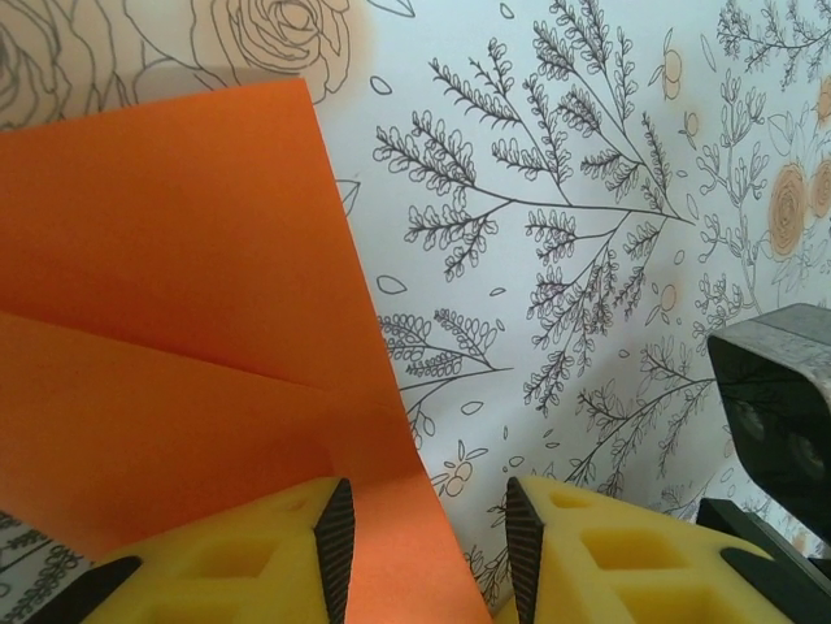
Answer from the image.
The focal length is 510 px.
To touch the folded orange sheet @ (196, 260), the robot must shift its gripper 4.0 cm to the left, 4.2 cm up and 1.1 cm forward.
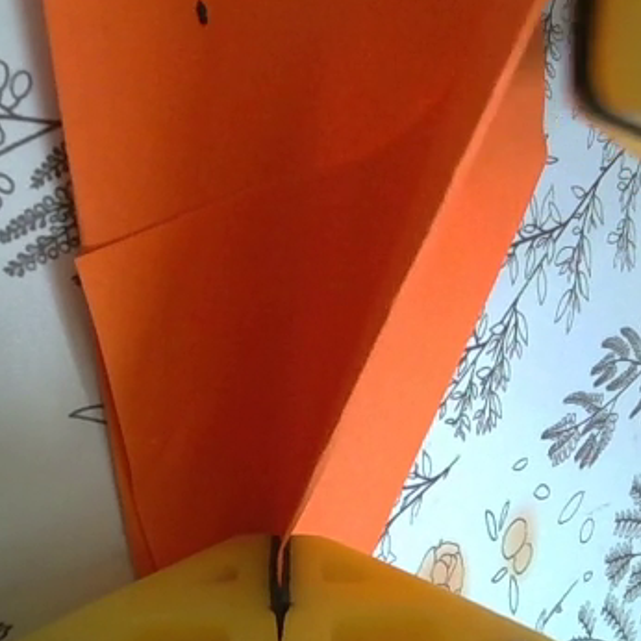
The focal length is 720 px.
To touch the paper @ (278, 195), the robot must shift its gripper 0.0 cm to the left, 4.5 cm up and 1.8 cm forward.
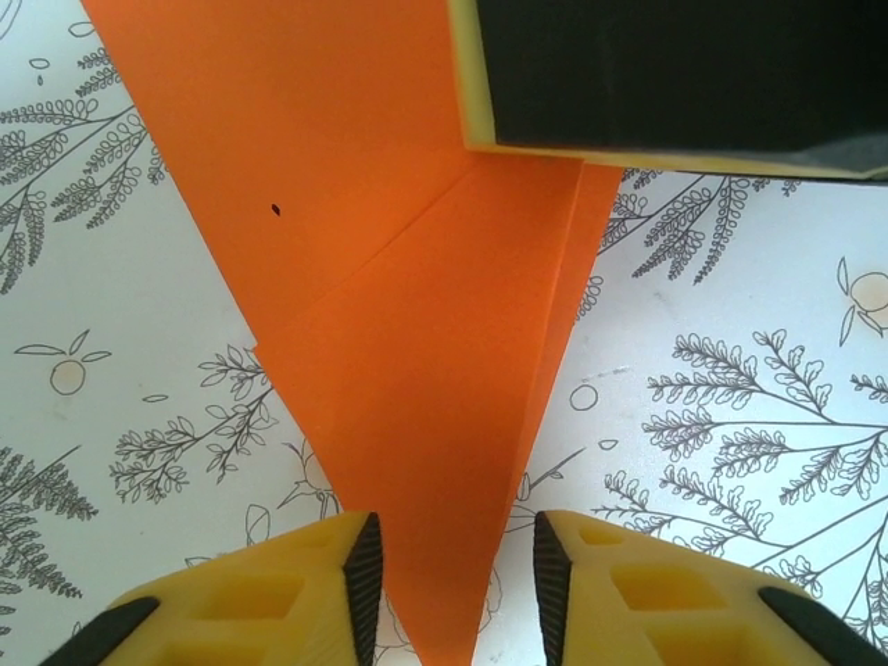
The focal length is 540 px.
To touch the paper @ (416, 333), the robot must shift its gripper 0.9 cm to the left, 2.1 cm up and 3.5 cm forward.
